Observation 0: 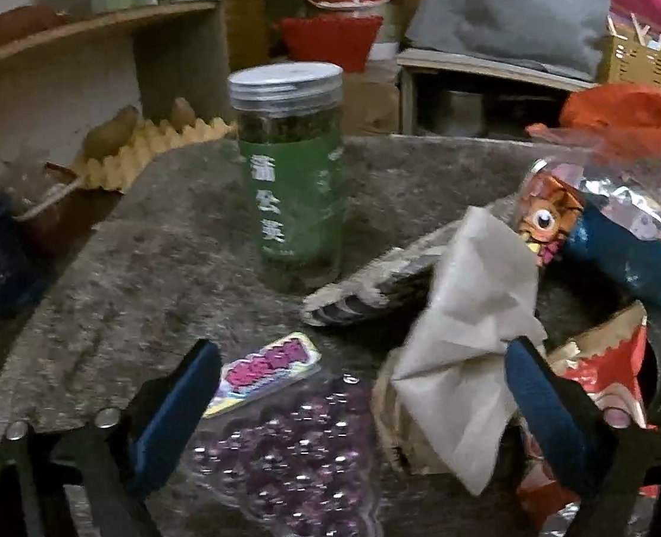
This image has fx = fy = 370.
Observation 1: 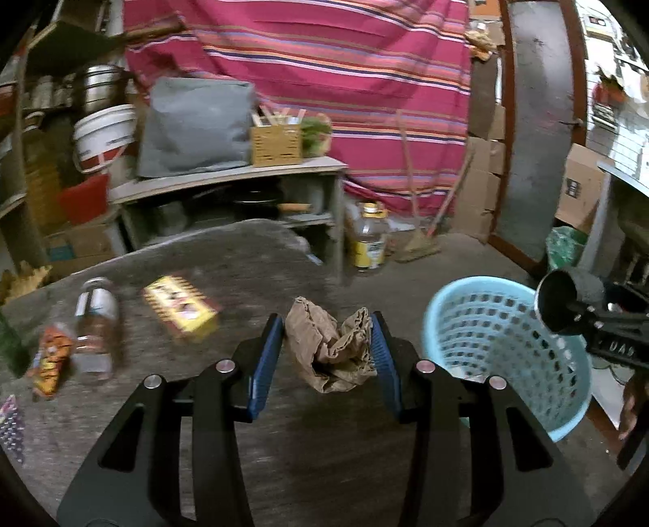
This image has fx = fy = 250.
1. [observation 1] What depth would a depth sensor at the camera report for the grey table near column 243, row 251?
15in, roughly.
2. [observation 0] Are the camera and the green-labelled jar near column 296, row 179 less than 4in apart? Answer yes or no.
no
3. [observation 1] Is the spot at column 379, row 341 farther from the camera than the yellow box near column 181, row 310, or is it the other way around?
The yellow box near column 181, row 310.
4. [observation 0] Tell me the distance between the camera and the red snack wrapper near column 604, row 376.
It's 5in away.
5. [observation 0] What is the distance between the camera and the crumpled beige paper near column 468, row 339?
Estimated at 4in.
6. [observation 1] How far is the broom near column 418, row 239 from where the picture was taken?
I'd estimate 53in.
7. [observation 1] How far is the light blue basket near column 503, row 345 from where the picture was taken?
I'd say 13in.
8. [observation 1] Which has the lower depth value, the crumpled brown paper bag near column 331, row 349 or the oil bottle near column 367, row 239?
I'd say the crumpled brown paper bag.
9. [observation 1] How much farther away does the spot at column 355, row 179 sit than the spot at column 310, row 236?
Around 7in deeper.
